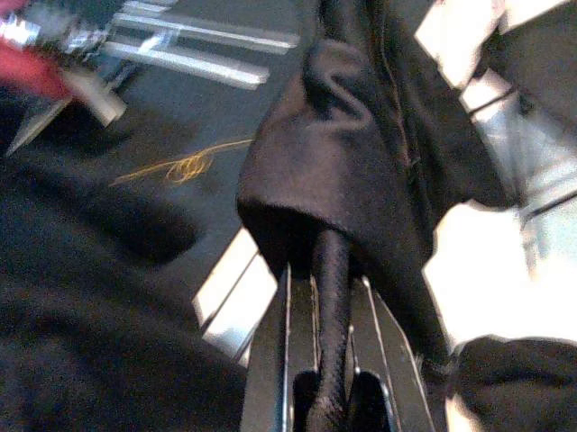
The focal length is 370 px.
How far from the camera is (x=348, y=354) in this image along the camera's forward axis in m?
0.072

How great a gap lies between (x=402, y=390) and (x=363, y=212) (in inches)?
1.78

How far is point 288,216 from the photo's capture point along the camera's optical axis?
0.298ft

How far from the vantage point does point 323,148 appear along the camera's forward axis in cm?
9.8

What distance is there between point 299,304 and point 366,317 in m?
0.014

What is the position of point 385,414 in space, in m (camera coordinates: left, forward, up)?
(-0.016, 0.064, -0.035)

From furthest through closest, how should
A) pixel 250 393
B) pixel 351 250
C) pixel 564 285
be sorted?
pixel 564 285 → pixel 351 250 → pixel 250 393

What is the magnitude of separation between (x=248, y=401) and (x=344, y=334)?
22 millimetres

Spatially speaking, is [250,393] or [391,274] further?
[391,274]

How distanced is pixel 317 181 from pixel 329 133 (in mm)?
17

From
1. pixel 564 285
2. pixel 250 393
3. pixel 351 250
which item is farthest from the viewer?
pixel 564 285

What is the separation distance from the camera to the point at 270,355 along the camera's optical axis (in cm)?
6.9

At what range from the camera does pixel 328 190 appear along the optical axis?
91mm

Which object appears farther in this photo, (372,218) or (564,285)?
(564,285)

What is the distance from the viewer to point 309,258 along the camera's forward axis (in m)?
0.088

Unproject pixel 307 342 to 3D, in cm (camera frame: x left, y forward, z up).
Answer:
(-0.3, 7.0, -2.5)

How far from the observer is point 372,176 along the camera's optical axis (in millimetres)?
101

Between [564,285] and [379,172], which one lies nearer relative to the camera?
[379,172]

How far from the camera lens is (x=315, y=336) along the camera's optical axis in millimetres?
72

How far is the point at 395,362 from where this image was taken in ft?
0.219

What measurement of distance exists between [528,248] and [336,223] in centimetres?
96.1

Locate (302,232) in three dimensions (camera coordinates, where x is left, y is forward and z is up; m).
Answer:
(-0.003, 0.093, -0.004)
